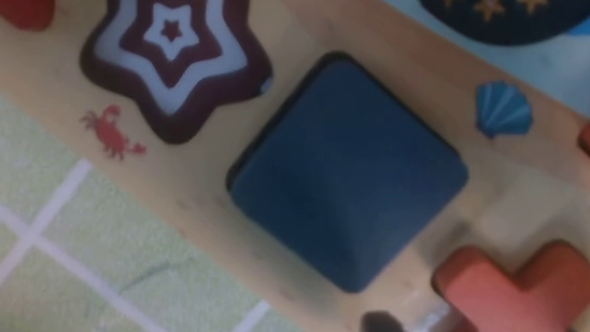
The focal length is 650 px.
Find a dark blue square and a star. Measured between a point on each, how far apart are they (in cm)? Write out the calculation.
Dark blue square: pixel (348, 168), depth ≈ 13.1 cm
Star: pixel (177, 35), depth ≈ 13.2 cm
Gap in the image plane ≈ 4.4 cm
Depth gap = 13.2 - 13.1 = 0.1 cm
Straight-line distance = √(gap in the image plane² + depth gap²) = √(4.4² + 0.1²) = 4.4 cm
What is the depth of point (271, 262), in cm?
14.6
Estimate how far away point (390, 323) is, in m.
0.11
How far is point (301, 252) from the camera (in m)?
0.14
